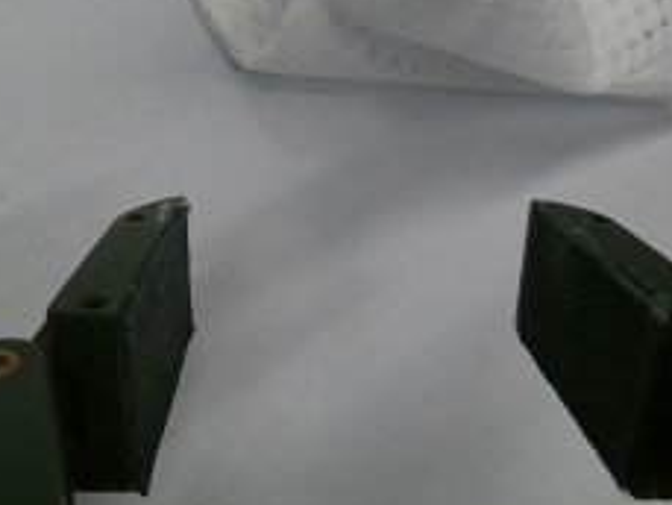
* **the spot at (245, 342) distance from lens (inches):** 5
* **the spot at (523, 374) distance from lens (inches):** 6
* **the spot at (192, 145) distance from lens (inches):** 5
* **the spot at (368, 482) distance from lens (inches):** 5
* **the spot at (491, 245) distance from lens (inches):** 6
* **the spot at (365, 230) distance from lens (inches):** 6
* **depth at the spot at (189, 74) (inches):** 6
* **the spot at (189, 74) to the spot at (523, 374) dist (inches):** 4
